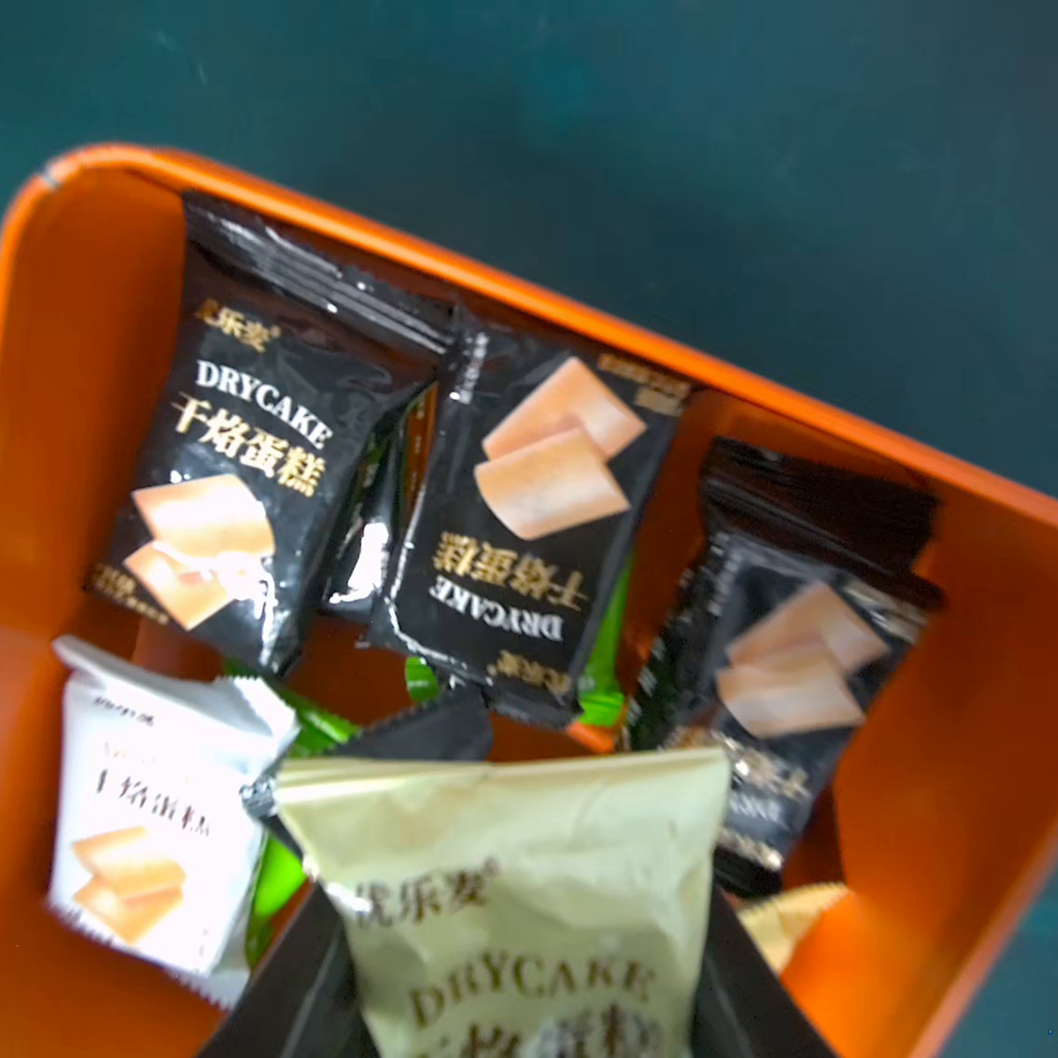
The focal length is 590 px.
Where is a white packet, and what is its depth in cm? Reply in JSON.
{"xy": [167, 743], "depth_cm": 12.7}
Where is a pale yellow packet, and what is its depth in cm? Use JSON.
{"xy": [514, 883], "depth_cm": 6.3}
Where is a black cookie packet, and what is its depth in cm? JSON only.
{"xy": [802, 611], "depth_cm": 11.9}
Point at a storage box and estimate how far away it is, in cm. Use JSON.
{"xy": [1008, 718], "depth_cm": 11.5}
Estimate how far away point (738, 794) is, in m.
0.128
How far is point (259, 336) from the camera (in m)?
0.108
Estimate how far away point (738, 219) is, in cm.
13.7
